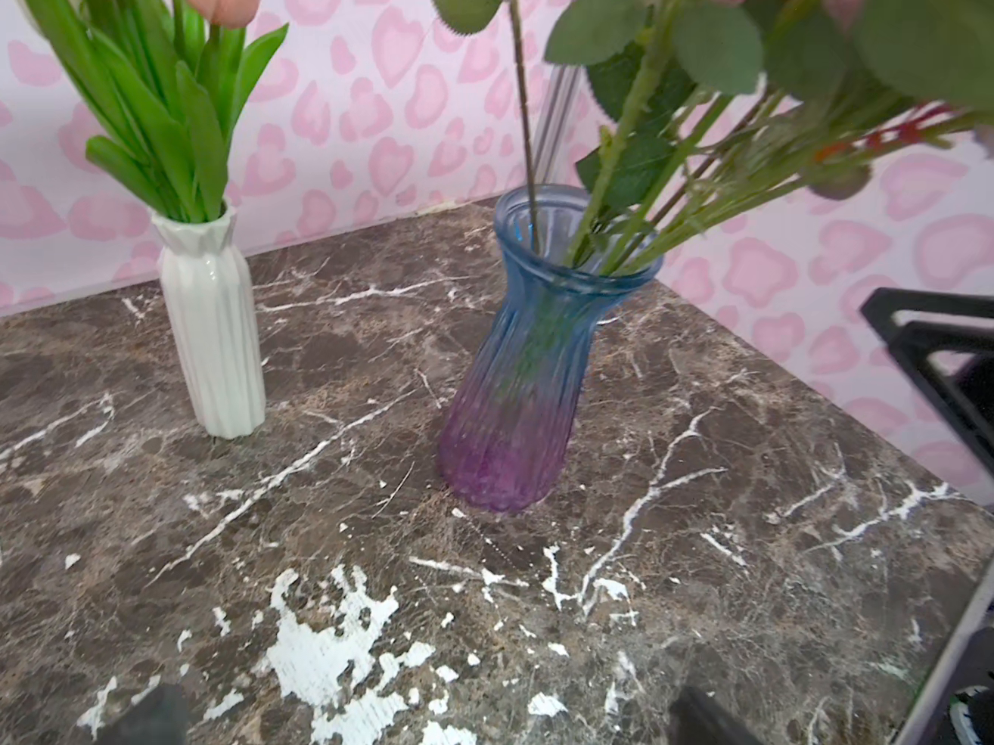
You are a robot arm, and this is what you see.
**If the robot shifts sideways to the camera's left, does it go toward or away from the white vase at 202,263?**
Toward.

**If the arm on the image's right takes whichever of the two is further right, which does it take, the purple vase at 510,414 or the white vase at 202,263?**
The purple vase.

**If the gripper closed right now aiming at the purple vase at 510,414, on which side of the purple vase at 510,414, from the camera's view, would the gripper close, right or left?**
Left.

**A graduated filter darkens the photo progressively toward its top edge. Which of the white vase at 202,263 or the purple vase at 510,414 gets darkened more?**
The white vase.

